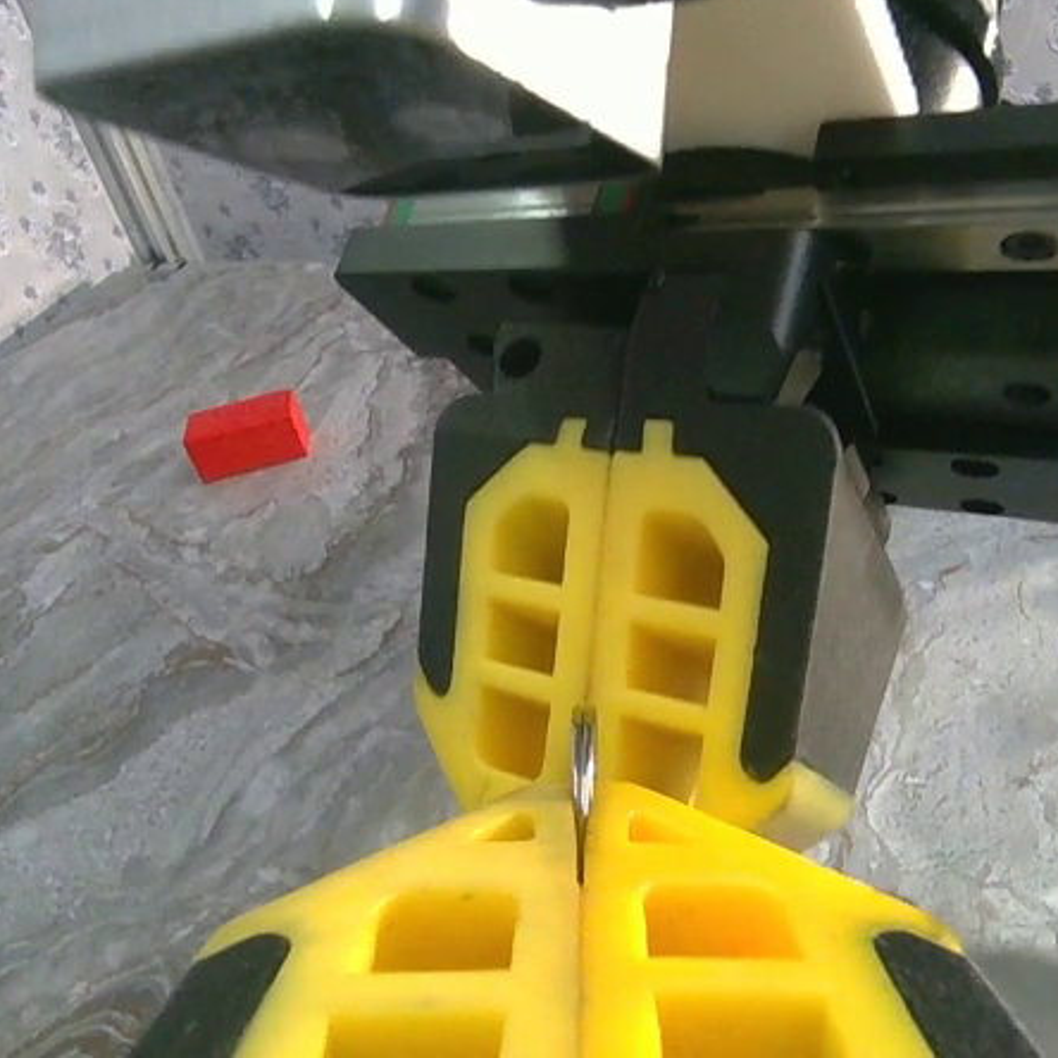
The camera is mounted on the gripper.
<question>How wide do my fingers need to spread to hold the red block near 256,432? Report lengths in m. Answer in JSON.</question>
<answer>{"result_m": 0.036}</answer>
